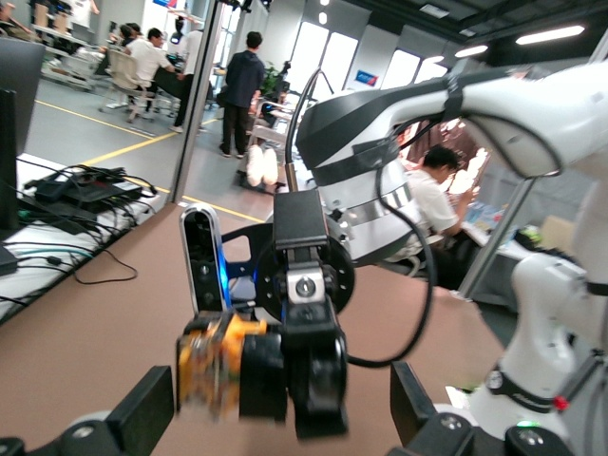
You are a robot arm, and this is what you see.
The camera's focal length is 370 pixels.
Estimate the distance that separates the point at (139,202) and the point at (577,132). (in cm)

121.5 cm.

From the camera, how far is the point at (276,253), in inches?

11.0 in.

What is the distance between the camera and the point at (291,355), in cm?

20.0 cm.

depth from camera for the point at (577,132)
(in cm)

42.2 cm.

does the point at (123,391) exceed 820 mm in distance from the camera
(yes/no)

No.

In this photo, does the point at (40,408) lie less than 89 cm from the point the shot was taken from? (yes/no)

Yes.

